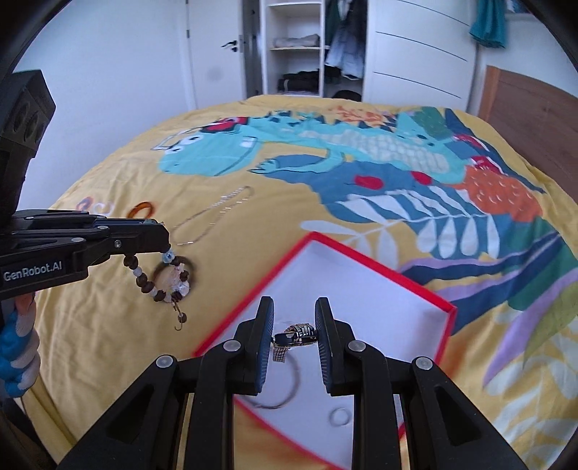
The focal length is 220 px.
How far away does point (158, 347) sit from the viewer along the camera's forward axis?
0.691ft

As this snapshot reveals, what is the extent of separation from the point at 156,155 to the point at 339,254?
2.186 feet

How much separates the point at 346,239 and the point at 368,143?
15.31 inches

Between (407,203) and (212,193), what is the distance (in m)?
0.369

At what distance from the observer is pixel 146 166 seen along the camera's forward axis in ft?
1.750

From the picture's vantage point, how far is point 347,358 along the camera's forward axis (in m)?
0.074

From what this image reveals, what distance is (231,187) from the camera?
419mm

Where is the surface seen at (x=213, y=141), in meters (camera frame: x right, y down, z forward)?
(-0.251, -0.328, 0.606)

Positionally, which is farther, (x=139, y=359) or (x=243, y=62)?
(x=243, y=62)

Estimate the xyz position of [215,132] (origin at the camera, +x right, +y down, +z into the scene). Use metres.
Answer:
(-0.270, -0.397, 0.664)

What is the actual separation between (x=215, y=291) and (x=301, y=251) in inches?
4.82

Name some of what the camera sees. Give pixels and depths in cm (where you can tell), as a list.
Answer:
- metal band [294,334]
- red-rimmed box [379,267]: 24.5 cm
- beaded bracelet [164,278]

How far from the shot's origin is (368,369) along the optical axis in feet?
0.208

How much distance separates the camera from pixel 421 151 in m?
0.543

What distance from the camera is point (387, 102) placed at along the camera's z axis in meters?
1.117

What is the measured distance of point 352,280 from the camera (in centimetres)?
27.0

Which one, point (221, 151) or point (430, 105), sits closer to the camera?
point (221, 151)

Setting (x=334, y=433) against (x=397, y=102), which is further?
(x=397, y=102)
